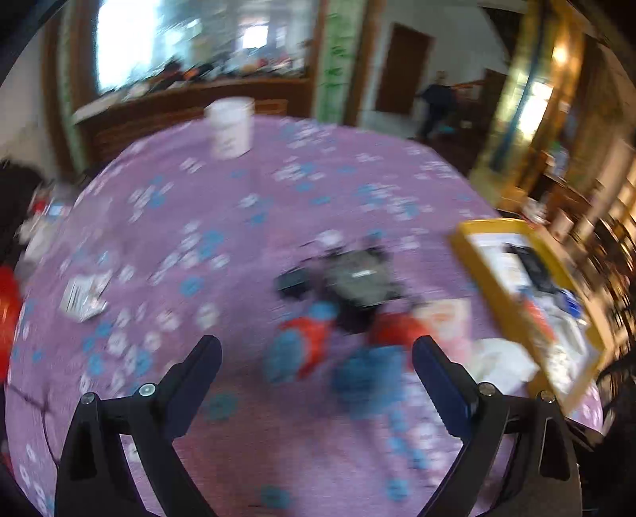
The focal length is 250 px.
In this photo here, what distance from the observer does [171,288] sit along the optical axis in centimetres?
22.6

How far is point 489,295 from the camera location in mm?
263

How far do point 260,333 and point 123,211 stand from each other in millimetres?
312

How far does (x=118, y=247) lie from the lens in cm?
24.9

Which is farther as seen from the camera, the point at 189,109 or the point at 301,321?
the point at 189,109

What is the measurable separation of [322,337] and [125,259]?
0.261 metres

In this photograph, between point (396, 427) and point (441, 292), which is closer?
point (396, 427)

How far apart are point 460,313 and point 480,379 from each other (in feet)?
0.227

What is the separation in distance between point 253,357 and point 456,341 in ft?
0.590

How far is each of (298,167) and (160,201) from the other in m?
0.253

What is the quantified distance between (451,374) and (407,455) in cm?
14.2

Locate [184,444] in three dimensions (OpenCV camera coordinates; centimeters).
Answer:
(-10.6, 14.1, 13.5)

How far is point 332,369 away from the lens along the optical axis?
0.656 feet

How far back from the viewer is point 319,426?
16.6 centimetres

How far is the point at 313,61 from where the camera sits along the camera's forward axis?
32.40 inches

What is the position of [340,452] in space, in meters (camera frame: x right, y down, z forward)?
(0.019, 0.146, 0.152)

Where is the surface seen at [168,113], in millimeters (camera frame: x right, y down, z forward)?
(-670, -695, 786)

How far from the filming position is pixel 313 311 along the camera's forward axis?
0.207 m

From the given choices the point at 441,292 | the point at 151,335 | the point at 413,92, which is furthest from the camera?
the point at 413,92

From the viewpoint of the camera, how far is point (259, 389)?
0.180m

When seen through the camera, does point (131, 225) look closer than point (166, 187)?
Yes

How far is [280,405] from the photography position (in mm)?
174

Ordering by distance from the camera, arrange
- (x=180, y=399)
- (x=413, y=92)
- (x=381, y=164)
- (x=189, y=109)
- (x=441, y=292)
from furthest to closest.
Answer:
1. (x=413, y=92)
2. (x=189, y=109)
3. (x=381, y=164)
4. (x=441, y=292)
5. (x=180, y=399)
